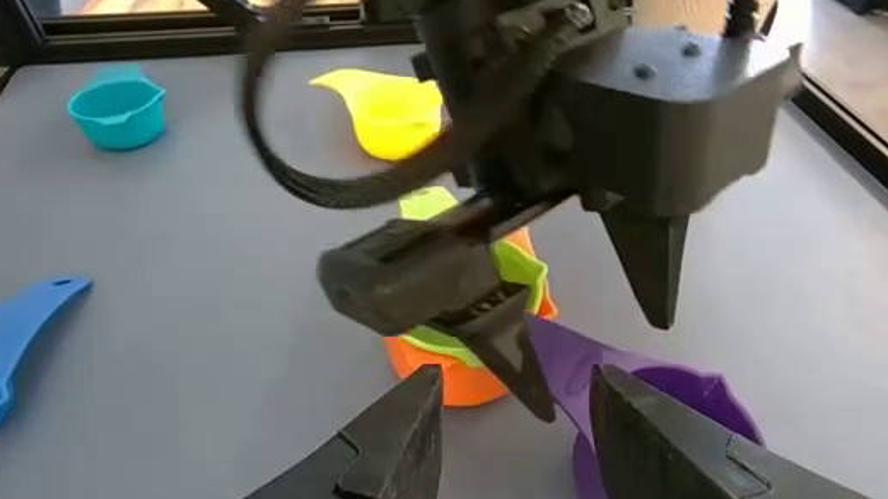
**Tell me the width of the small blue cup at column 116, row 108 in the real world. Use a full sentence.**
The small blue cup at column 116, row 108 has a width of 7.2 centimeters.

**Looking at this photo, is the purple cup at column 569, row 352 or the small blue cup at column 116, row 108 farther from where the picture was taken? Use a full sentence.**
Ranking the purple cup at column 569, row 352 and the small blue cup at column 116, row 108 by depth, the farther comes out as the small blue cup.

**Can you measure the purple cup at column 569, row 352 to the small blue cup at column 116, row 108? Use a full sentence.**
Taking depth into account, the purple cup at column 569, row 352 and the small blue cup at column 116, row 108 are 46.4 centimeters apart.

